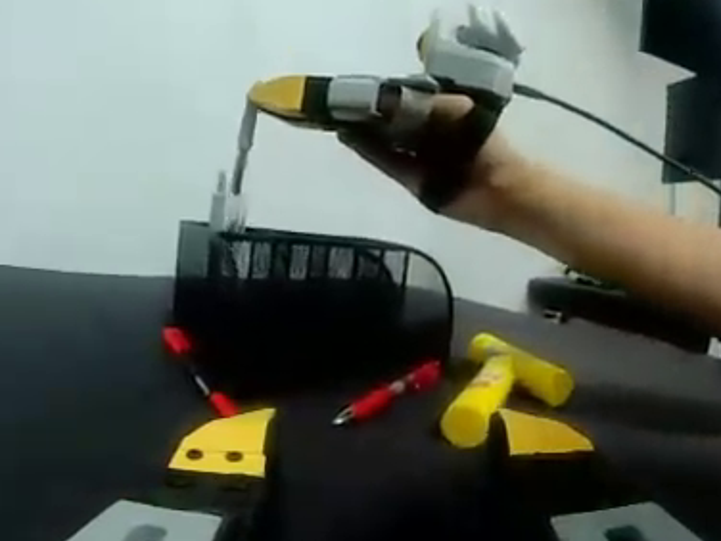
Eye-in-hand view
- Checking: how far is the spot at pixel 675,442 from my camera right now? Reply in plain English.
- The estimated depth of the spot at pixel 675,442 from the camera is 19.5 centimeters.
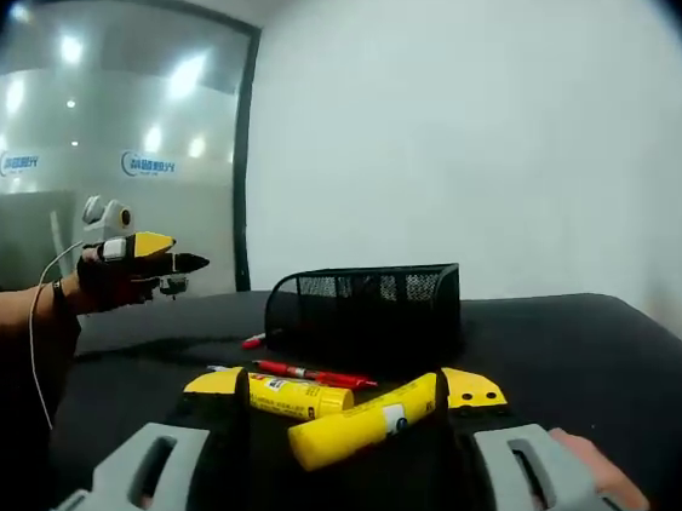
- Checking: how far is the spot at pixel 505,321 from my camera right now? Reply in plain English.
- The estimated depth of the spot at pixel 505,321 from the camera is 32.3 centimeters.
